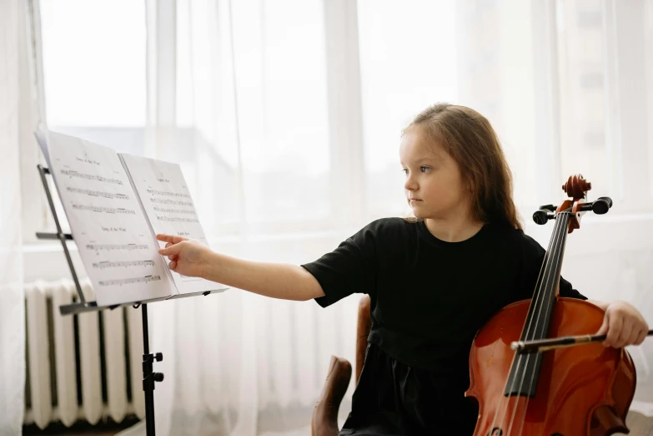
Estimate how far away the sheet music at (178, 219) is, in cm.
113.6
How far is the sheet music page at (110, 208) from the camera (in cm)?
92.3
